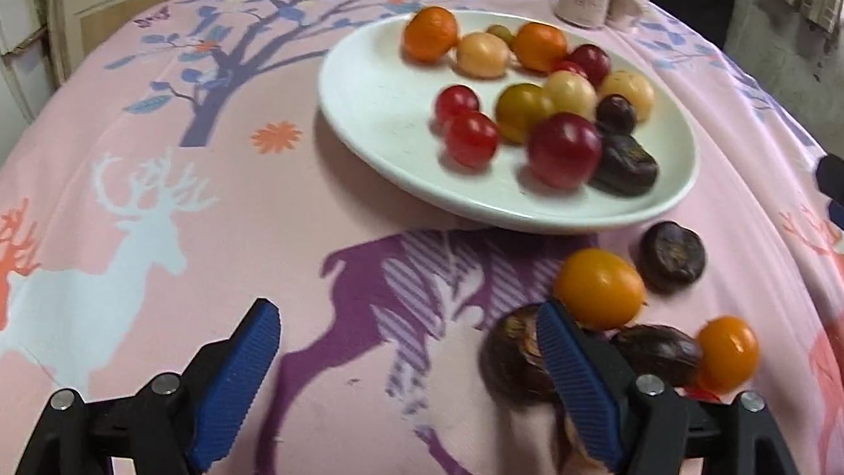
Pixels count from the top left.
Which way, left or right, would the red tomato located at (x=471, y=134) travel in the picture if someone kicked it straight at the dark brown fruit located at (x=663, y=352)?
right
After rotating this photo by 180 degrees, is the dark brown fruit located at (x=663, y=352) to the right or left of the red tomato located at (x=471, y=134)?
left
If the robot collected items in top-down order as shown in the photo, which of the dark brown fruit located at (x=663, y=352) or the red tomato located at (x=471, y=134) would be collected later?
the dark brown fruit
